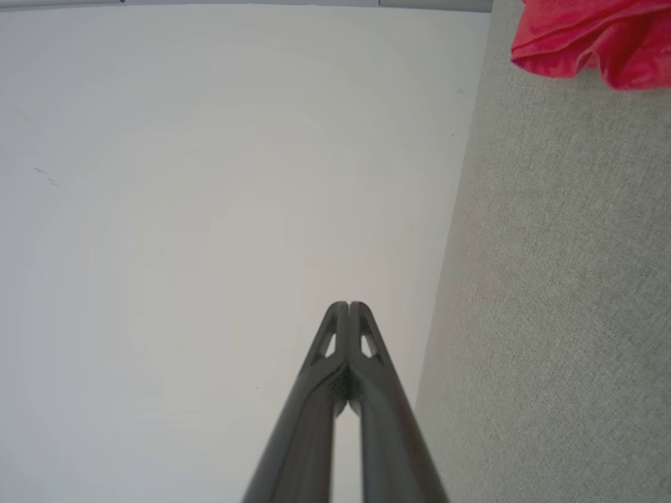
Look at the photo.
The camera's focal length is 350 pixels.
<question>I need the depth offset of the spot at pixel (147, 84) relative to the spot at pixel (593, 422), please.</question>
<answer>336 millimeters</answer>
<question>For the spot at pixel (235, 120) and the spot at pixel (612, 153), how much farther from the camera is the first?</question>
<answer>374 millimeters</answer>
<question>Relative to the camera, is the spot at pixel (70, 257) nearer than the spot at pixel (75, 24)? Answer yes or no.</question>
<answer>No</answer>
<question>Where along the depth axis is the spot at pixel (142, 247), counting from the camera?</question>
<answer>605 millimeters</answer>
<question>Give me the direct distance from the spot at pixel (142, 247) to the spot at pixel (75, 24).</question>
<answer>334 millimeters</answer>
